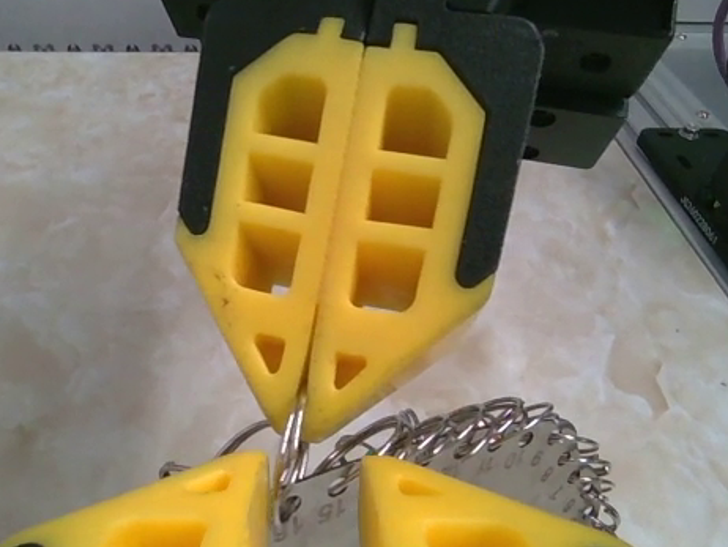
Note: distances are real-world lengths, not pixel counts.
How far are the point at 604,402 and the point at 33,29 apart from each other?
23.71 inches

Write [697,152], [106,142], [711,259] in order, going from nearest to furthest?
[711,259] < [106,142] < [697,152]

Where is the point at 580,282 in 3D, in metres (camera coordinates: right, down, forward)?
(0.121, 0.005, 0.358)

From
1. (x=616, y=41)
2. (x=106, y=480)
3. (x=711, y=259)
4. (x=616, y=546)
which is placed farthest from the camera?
(x=711, y=259)

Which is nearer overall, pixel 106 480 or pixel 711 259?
pixel 106 480

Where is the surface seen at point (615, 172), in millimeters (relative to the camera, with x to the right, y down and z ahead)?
(173, -70, 441)

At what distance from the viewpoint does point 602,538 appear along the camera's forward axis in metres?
0.07

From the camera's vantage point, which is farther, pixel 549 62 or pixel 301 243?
pixel 549 62

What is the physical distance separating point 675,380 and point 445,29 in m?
0.28

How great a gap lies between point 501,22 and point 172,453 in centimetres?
22.8

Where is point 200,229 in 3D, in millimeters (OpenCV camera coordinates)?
(-26, -7, 96)

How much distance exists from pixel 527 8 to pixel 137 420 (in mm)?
233

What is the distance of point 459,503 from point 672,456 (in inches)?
9.63

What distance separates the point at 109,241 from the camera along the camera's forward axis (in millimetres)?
352

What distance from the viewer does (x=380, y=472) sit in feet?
0.28

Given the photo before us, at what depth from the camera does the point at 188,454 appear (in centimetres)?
26.1

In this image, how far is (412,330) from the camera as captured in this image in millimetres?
94

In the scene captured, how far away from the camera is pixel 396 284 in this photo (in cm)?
10.0

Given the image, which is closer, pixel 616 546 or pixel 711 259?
pixel 616 546

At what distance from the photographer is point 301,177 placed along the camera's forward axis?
0.10 meters

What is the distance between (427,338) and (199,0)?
8.1 cm

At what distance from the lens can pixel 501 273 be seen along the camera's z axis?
0.36m

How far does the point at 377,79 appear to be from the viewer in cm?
9.3
